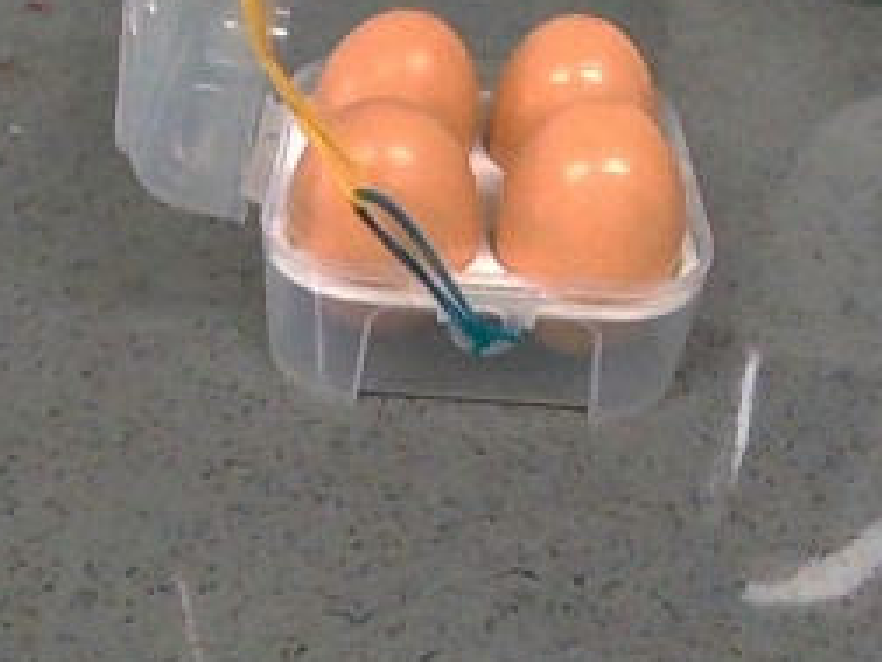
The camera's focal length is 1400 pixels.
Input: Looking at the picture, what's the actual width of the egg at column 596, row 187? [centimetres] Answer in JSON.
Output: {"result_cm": 3.9}
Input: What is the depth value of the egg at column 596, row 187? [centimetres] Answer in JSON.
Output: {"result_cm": 29.2}
